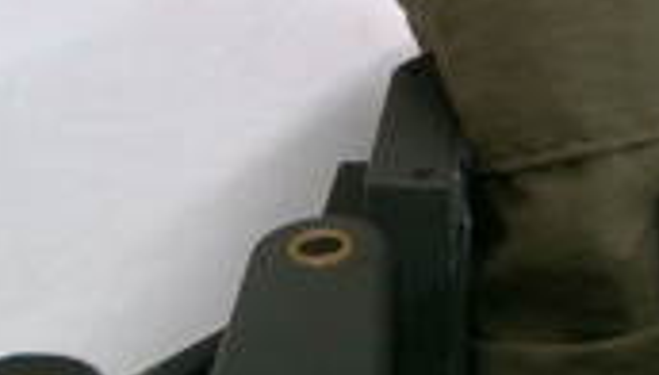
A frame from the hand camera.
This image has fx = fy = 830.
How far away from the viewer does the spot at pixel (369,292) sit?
7 centimeters.
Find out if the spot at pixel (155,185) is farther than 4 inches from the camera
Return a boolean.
True
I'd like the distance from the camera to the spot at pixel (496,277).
9 centimeters.
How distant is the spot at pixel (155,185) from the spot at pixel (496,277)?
12 centimeters.
